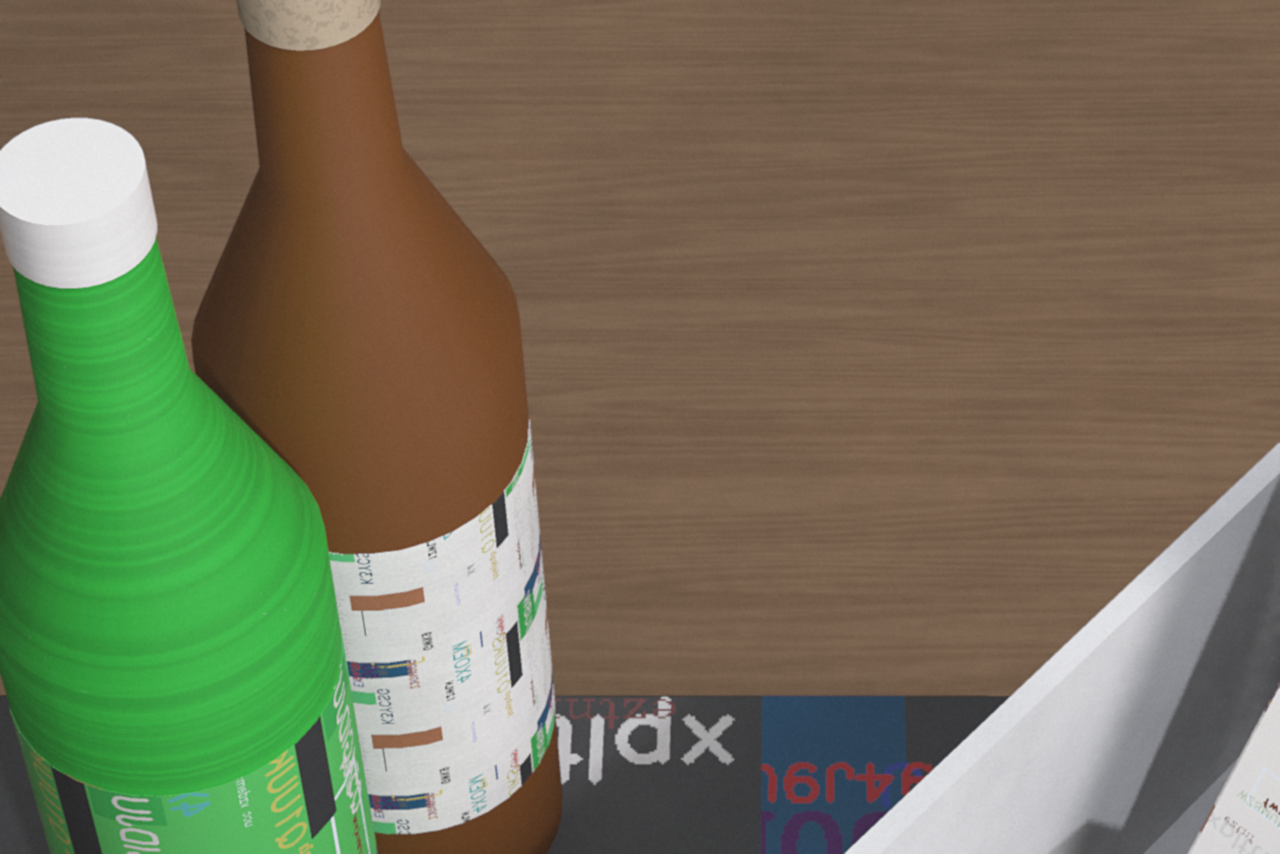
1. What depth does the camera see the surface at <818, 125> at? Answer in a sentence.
The distance between the lens and the surface at <818, 125> is 208.1 cm.
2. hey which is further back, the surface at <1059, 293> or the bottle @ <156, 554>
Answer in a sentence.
Of the two, the surface at <1059, 293> and the bottle @ <156, 554>, the farther is the surface at <1059, 293>.
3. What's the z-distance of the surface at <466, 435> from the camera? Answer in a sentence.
The z-distance from the camera to the surface at <466, 435> is 77.3 cm.
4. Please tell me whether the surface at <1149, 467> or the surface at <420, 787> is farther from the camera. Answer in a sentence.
Given the surface at <1149, 467> and the surface at <420, 787>, the farther one from the lens is the surface at <1149, 467>.
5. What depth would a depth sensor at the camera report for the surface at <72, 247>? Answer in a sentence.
The estimated depth of the surface at <72, 247> from the camera is 65.2 cm.
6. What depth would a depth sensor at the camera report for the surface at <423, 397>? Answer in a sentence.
The camera is separated from the surface at <423, 397> by 76.0 cm.
